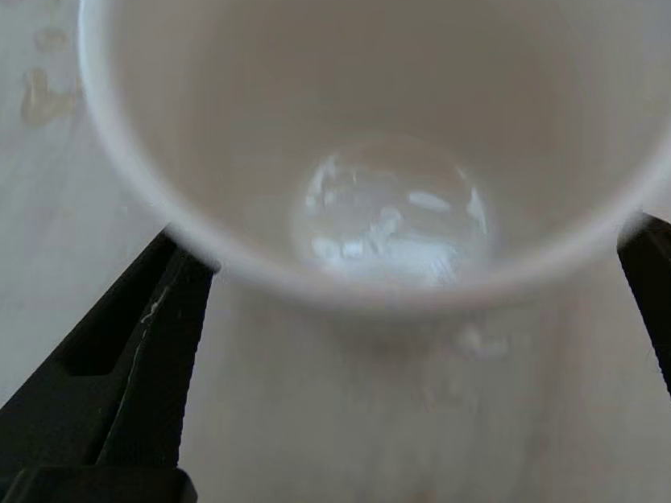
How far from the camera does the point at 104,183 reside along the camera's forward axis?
162 mm

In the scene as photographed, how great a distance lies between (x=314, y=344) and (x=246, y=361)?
0.062 feet

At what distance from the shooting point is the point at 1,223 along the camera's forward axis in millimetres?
161

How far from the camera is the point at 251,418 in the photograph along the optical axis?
0.140 m

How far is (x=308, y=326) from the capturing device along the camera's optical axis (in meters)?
0.145

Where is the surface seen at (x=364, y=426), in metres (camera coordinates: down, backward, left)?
(0.046, -0.136, -0.008)

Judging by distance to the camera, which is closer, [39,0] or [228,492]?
[228,492]

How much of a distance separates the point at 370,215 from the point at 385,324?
0.031m

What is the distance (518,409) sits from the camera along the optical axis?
133 mm

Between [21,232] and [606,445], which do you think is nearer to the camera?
[606,445]

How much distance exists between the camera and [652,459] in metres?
0.126

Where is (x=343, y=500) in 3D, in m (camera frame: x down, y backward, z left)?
(0.063, -0.132, -0.002)

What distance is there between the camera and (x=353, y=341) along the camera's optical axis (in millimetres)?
143

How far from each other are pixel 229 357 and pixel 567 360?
92 mm

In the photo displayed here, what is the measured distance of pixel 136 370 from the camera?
3.04 inches

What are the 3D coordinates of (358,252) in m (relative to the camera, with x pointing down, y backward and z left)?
(0.000, -0.142, -0.007)

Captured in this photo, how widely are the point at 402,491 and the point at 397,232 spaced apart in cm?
6.7

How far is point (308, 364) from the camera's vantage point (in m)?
0.142

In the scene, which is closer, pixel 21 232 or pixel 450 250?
pixel 450 250
